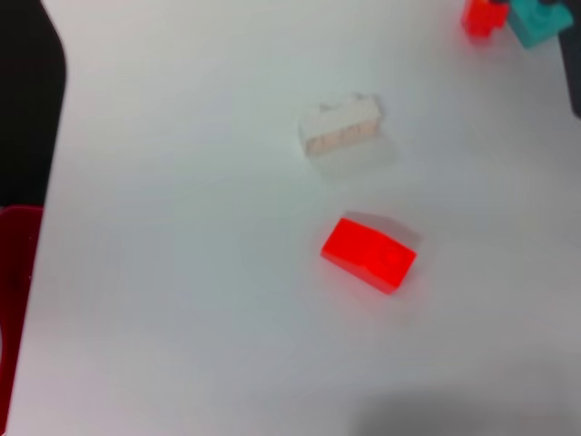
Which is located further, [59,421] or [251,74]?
[251,74]

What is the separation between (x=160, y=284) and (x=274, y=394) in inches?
2.38

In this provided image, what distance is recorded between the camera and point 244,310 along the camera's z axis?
0.212 meters

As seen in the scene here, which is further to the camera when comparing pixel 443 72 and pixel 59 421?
pixel 443 72

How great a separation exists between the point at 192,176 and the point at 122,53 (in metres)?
0.065

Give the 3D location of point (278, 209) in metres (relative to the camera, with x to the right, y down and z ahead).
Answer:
(-0.007, -0.005, 0.222)

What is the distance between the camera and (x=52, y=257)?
0.709 feet

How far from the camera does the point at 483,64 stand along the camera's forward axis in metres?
0.239

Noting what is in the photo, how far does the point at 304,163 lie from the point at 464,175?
0.066m

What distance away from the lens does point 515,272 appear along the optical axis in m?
0.216

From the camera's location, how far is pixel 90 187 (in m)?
0.224

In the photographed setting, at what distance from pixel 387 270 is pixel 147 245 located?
0.094 m

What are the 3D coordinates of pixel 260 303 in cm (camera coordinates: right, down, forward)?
(-1.3, 3.2, 21.2)

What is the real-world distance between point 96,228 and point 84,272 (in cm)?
1.8

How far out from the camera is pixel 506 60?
240 mm

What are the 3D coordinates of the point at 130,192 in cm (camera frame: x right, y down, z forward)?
(-6.7, -1.2, 22.3)

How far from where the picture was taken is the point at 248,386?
205mm

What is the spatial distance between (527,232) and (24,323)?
0.649 ft

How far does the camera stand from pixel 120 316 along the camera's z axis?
0.690 feet

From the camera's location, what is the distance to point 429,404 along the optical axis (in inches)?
8.02

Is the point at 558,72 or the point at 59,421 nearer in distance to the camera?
the point at 59,421
